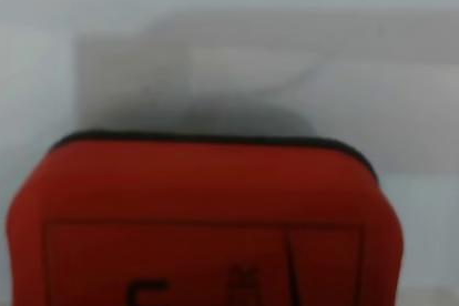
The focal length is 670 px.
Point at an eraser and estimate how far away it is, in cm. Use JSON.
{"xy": [204, 288], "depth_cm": 10.2}
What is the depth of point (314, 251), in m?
0.100
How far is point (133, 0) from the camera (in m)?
0.134
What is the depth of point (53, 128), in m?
0.138
